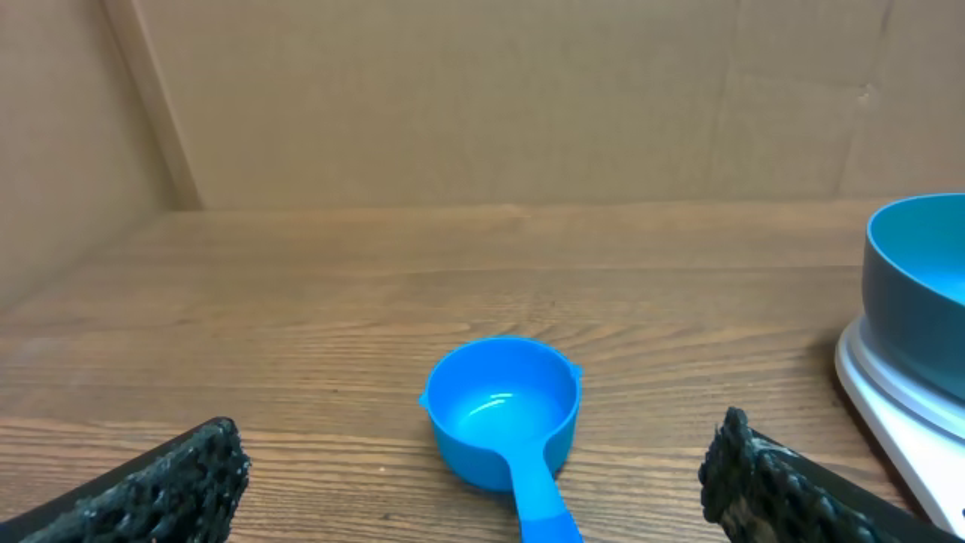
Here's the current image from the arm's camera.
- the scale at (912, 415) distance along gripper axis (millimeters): 133
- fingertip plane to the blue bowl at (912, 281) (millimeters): 145
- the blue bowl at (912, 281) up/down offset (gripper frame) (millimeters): down by 38
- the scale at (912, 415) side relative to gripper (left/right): right
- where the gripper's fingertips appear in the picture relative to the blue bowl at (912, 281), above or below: below
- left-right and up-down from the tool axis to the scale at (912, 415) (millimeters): right by 235, down by 114
